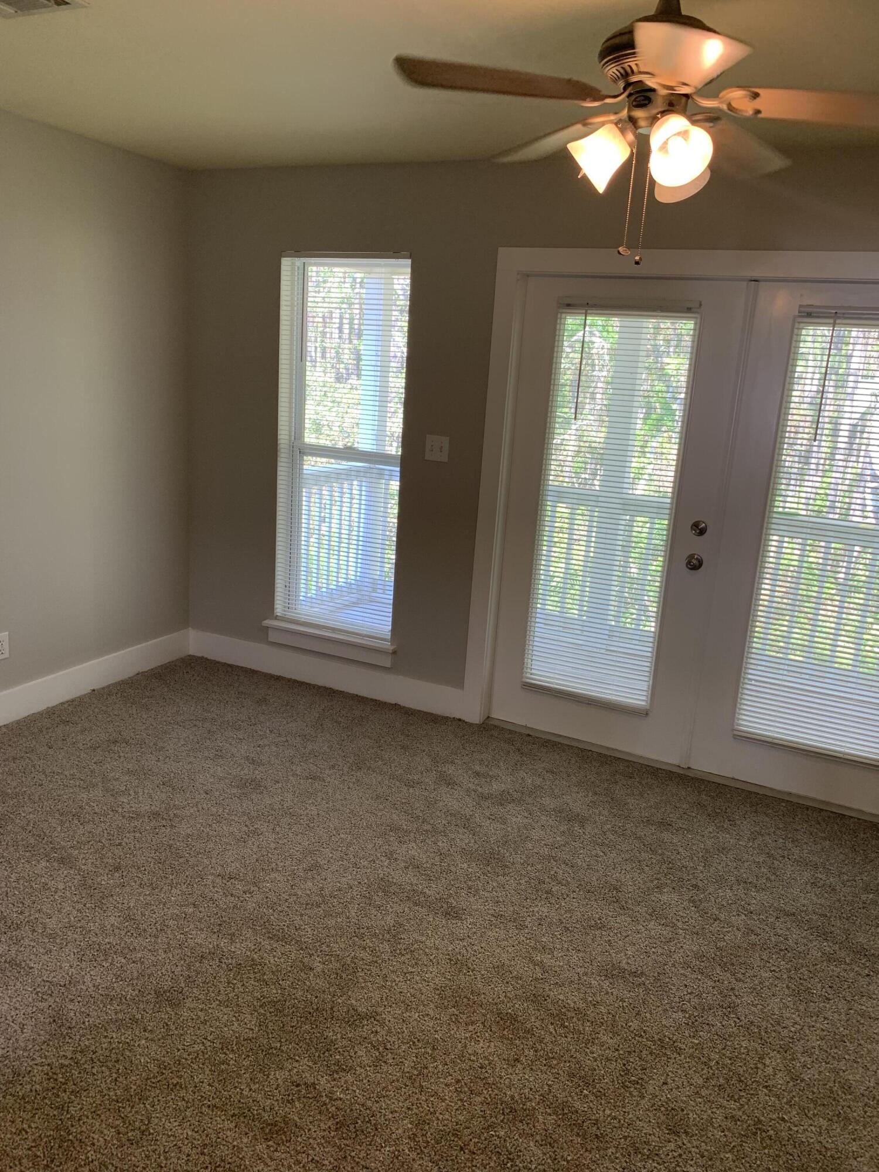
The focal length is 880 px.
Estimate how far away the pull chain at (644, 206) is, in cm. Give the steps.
Edge pixels: (647, 160), (636, 266)
True size ≈ 21.3 cm
Apparent size = √((647 - 636)² + (266 - 160)²) = 107 px
Distance from the camera = focal length · true size / apparent size = 880 · 21.3 / 107 = 175.2 cm
